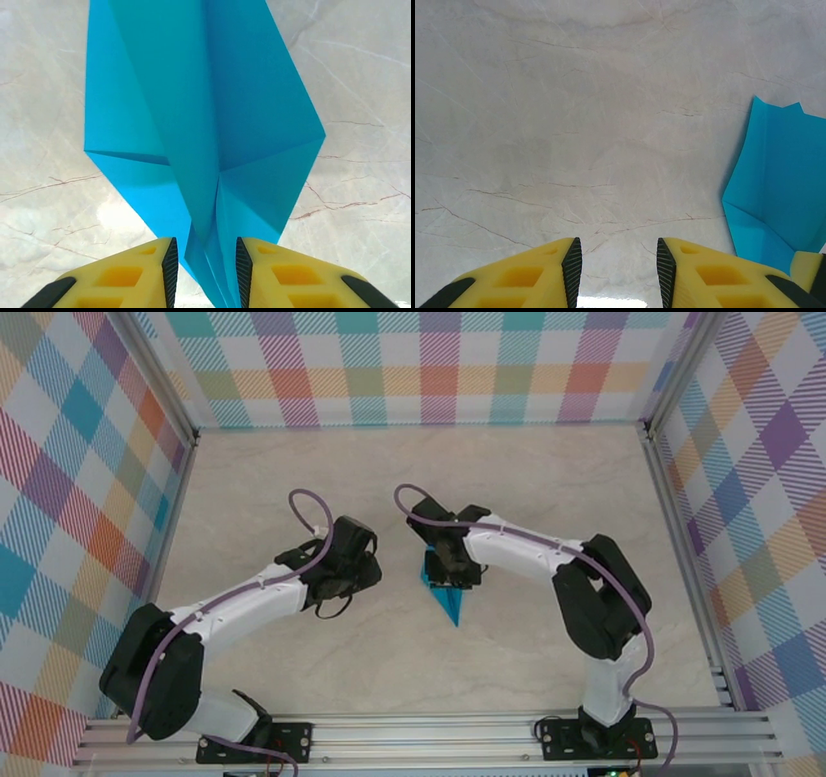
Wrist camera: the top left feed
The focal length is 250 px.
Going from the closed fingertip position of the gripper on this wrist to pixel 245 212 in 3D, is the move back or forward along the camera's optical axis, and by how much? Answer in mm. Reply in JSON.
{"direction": "forward", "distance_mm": 32}

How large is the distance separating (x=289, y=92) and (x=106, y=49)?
8.2cm

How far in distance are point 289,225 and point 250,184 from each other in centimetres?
3.3

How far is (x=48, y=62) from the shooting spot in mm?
113

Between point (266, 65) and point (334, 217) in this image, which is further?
point (334, 217)

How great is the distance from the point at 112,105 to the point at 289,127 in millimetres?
81

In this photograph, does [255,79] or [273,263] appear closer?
[273,263]

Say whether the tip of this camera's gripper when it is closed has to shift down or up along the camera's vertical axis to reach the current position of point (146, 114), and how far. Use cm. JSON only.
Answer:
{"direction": "up", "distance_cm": 5.3}

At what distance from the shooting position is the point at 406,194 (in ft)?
0.400

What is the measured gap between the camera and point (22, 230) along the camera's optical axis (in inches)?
5.49

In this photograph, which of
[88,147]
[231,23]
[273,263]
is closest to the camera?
[273,263]

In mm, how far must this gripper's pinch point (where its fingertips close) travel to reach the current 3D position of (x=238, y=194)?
38

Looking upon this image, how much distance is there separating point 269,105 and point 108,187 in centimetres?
8.9

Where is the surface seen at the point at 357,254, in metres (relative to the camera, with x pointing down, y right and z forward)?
(0.053, 0.083, 0.133)

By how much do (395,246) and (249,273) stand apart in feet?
0.349

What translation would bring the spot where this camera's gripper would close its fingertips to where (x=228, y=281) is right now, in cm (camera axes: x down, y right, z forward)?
(2.5, 1.1, 2.7)

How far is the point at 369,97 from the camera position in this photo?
0.362ft

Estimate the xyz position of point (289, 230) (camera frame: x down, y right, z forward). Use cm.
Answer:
(3.9, 4.5, 13.1)

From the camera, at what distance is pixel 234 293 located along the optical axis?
12.3 cm

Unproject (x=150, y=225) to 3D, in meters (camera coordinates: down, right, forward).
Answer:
(0.038, -0.027, 0.133)

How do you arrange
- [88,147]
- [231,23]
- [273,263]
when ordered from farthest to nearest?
[88,147] > [231,23] > [273,263]

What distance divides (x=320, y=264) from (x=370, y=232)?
83 millimetres

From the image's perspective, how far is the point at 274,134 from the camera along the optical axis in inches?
4.46

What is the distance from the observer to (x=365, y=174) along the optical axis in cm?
12.0

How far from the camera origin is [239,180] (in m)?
0.121

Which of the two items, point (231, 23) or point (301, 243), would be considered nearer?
point (231, 23)

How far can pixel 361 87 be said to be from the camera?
10.9cm
